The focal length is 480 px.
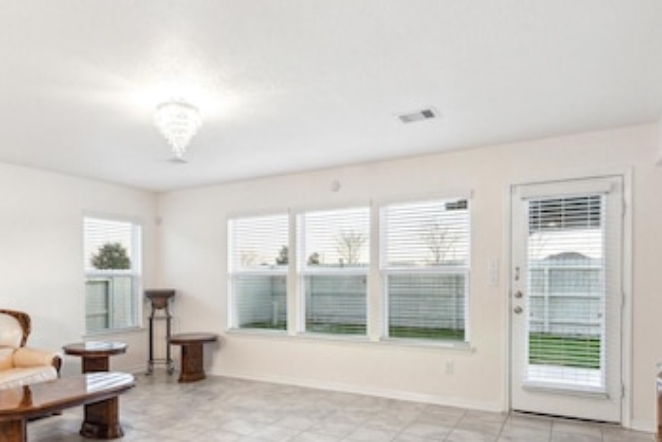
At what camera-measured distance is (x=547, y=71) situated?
10.6 feet

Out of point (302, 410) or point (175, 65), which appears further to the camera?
point (302, 410)

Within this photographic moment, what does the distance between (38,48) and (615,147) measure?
14.4ft

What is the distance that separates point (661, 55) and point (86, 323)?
572 centimetres

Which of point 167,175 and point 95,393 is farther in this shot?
point 167,175

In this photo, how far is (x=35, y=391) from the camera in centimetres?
308

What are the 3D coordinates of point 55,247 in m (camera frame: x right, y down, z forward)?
(-3.18, 0.31, 5.11)

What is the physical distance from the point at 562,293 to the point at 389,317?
159cm

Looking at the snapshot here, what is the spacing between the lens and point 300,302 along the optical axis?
18.6 ft

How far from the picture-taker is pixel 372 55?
9.47ft

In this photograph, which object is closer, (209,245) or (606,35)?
(606,35)

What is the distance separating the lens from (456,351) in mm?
4821

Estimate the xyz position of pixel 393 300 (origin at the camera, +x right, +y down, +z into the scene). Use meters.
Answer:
(0.62, 0.88, 5.25)

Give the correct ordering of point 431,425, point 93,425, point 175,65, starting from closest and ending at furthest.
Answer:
1. point 175,65
2. point 93,425
3. point 431,425

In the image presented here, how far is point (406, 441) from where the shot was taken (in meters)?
3.67

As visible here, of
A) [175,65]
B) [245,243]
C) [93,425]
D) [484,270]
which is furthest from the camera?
[245,243]

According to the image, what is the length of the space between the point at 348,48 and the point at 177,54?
932mm

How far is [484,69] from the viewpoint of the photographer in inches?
124

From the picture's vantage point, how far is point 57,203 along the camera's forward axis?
17.1ft

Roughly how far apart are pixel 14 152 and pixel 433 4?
4041mm

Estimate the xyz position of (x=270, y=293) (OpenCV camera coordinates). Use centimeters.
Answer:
(-80, 93, 595)

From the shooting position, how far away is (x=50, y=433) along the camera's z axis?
11.5ft

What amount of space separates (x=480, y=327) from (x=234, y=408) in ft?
8.15
